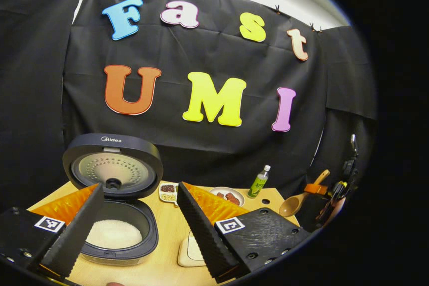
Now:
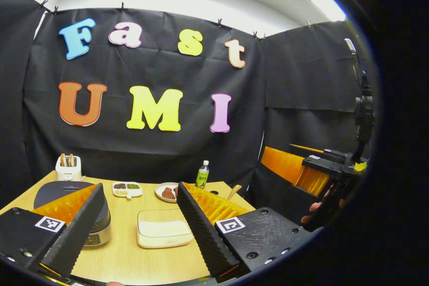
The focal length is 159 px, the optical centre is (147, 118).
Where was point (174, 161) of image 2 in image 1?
[231, 162]
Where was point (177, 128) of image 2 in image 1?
[238, 123]
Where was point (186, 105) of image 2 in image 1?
[249, 97]
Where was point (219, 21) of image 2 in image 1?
[277, 8]
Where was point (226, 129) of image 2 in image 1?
[287, 128]
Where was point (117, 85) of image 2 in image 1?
[173, 70]
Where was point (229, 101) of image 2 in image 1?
[294, 97]
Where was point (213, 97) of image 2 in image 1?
[279, 90]
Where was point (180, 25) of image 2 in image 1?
[239, 8]
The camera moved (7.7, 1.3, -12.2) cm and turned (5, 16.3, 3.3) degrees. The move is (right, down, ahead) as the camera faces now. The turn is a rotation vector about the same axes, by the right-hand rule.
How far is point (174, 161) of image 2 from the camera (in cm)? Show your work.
Match in image 1: (231, 162)
Lens distortion: too large to triangulate
Estimated depth ≈ 100.9 cm
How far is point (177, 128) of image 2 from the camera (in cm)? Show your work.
Match in image 1: (238, 123)
Lens distortion: too large to triangulate
Estimated depth ≈ 100.9 cm
